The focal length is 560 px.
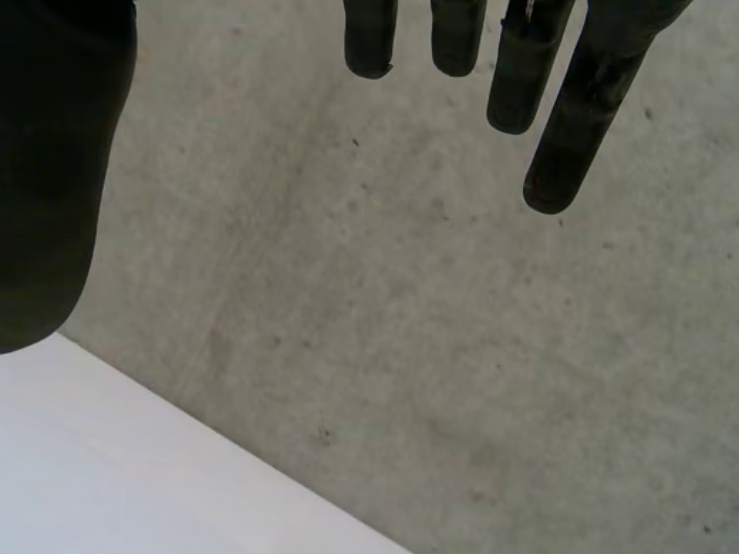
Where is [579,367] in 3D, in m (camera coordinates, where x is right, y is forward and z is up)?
(0.244, 0.663, -0.105)

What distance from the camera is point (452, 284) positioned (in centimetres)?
68.6

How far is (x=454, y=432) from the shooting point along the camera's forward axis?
69.5 centimetres

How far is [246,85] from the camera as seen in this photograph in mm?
722

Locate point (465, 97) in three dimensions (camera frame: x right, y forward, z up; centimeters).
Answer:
(11.4, 67.0, 21.5)

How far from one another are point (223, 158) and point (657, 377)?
59.3 centimetres

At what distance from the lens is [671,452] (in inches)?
25.51

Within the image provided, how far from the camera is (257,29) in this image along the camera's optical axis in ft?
2.35

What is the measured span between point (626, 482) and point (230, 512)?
456 millimetres

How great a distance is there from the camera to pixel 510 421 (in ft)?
2.24

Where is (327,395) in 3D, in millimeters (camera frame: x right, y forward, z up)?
(-54, 723, -153)

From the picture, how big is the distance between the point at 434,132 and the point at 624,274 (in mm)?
275

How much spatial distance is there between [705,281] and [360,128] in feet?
1.42

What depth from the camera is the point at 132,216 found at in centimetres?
76.3

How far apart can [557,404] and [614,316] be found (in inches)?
4.80

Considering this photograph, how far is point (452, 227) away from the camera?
2.239 feet

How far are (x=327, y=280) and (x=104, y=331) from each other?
1.106ft

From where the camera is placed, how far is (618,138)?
639 millimetres
